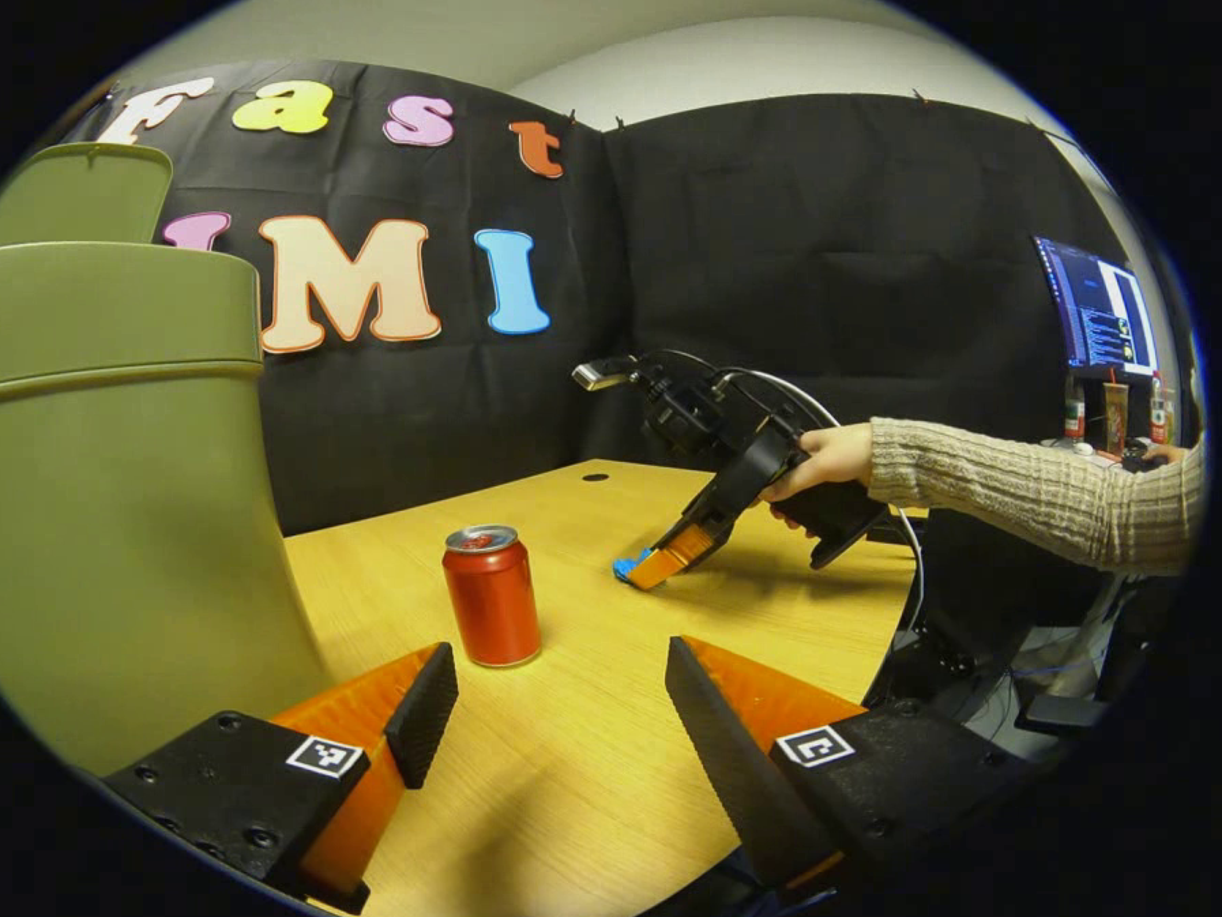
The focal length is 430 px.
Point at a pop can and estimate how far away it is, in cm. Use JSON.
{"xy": [493, 598], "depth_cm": 25.2}
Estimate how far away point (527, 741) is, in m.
0.193
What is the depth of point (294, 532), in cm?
61.1
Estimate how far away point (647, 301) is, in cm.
99.8
